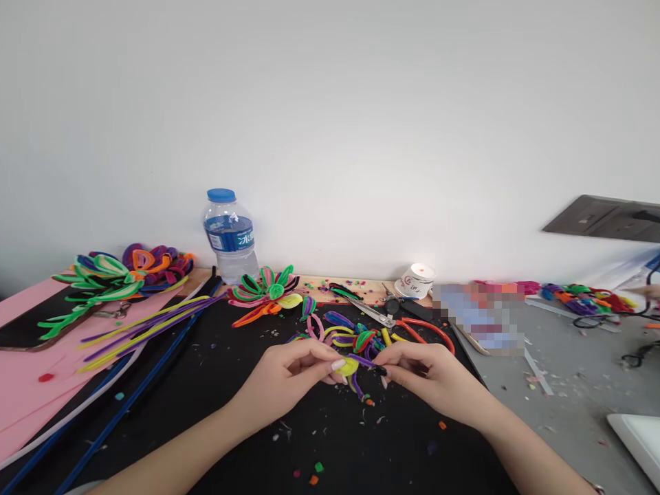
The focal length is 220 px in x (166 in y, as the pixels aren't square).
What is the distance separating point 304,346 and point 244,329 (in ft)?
0.513

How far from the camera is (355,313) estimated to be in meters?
0.375

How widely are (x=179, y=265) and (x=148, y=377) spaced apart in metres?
0.214

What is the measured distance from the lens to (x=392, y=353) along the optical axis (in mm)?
225

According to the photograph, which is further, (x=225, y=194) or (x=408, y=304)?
(x=408, y=304)

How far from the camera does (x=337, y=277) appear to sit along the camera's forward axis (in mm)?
464

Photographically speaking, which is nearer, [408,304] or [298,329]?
[298,329]

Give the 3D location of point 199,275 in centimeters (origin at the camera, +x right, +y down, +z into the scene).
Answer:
(-24.7, 7.3, 43.7)

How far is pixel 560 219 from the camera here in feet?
1.069

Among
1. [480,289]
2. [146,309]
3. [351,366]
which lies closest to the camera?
[351,366]

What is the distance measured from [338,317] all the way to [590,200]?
1.488ft

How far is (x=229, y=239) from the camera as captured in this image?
322mm

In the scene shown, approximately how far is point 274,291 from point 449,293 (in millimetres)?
407

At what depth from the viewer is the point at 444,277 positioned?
0.479 meters

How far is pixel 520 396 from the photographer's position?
26.4 centimetres

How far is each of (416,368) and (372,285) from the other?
0.737 ft

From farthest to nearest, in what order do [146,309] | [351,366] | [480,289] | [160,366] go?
[480,289] → [146,309] → [160,366] → [351,366]

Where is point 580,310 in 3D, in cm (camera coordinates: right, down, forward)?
(49.1, 16.4, 38.5)

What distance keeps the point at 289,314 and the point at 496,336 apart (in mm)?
348

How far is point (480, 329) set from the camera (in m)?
0.358

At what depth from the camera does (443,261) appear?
1.650 ft

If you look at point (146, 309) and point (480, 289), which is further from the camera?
point (480, 289)

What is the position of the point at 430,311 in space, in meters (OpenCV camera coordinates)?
(0.185, 0.157, 0.383)
